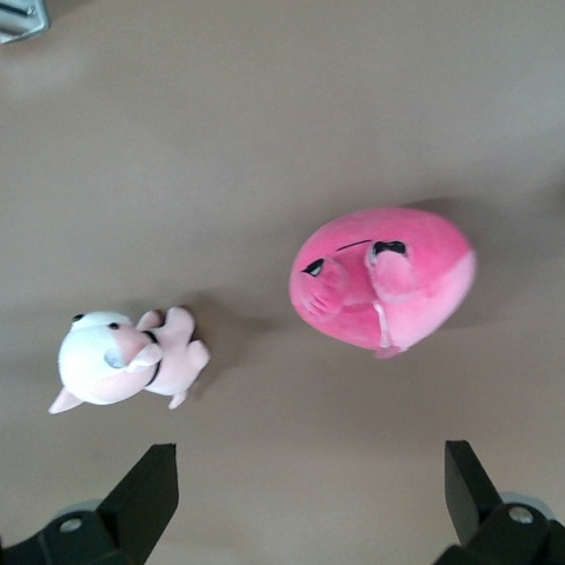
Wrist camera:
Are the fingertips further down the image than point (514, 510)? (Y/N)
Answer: N
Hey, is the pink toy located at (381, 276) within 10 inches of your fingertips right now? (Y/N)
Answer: Y
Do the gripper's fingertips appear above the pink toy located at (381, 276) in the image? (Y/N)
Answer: N
